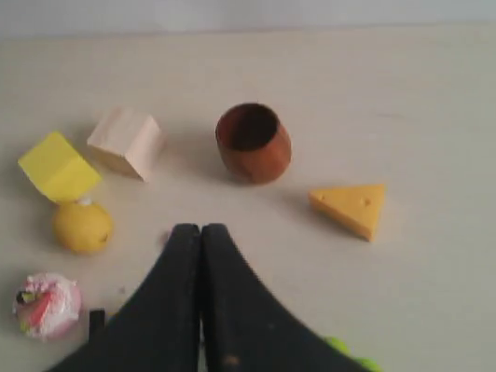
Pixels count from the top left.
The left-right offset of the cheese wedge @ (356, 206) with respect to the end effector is 15 cm right.
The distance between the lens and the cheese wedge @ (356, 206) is 43 cm.
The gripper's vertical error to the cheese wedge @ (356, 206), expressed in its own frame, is 14 cm down.
